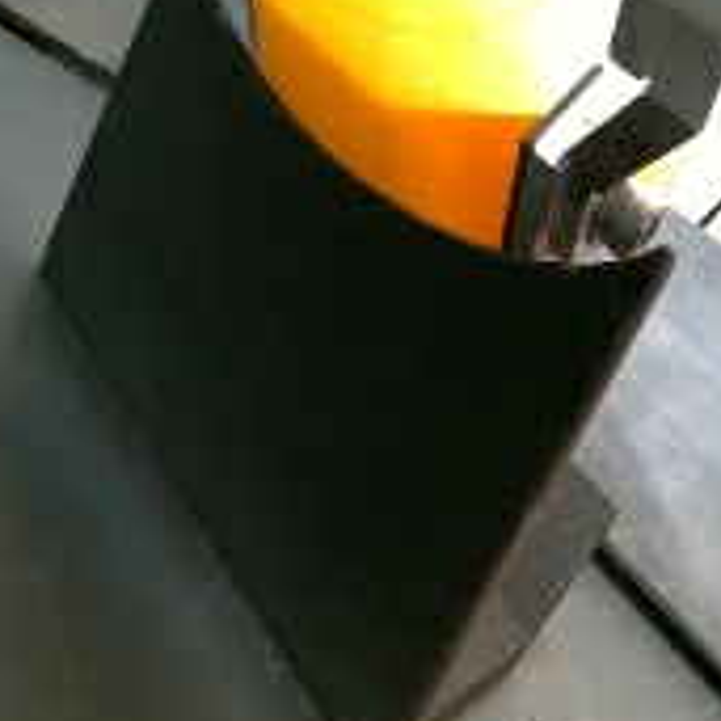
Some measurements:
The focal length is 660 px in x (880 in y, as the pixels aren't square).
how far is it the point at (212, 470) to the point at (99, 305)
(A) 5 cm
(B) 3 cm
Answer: (A)
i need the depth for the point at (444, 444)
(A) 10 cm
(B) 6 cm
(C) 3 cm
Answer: (A)
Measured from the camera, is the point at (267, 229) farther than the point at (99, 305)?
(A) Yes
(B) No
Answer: (B)
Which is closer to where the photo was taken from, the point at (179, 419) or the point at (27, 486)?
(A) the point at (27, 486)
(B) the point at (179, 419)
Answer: (A)
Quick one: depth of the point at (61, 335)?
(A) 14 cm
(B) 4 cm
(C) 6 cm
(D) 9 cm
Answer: (A)
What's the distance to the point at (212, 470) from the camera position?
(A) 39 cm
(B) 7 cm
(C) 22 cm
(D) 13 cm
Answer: (D)
